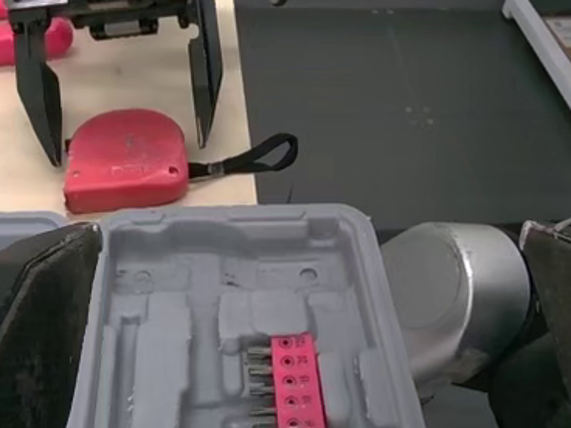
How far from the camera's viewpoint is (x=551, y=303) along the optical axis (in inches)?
3.76

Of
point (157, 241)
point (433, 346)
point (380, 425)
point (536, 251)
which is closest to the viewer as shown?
point (536, 251)

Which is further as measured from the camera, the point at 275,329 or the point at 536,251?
the point at 275,329

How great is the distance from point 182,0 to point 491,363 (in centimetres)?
25.0

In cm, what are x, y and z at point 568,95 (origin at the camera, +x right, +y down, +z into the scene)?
(64.9, -27.2, 140.1)

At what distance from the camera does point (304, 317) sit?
9.21 inches

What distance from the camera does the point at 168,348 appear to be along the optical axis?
22.2 centimetres

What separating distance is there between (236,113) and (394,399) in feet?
0.577

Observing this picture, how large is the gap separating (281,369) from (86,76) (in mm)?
216

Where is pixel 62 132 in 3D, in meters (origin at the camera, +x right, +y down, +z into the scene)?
(-0.117, -0.043, 0.316)

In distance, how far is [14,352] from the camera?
0.066 m

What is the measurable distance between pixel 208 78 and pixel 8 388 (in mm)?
238

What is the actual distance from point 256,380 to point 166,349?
3.4 cm

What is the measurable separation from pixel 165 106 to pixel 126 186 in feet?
0.233

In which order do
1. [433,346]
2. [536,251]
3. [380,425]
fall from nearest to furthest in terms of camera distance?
[536,251], [380,425], [433,346]

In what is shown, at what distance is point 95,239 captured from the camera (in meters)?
0.098

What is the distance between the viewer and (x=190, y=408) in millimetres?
216

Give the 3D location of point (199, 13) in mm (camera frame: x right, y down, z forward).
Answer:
(-42, -99, 294)

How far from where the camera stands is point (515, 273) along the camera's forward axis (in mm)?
332

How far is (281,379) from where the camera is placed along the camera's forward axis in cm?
21.7

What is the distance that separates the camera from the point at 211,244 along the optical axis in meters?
0.263

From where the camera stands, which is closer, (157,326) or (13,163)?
(157,326)

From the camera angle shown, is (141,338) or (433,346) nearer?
(141,338)
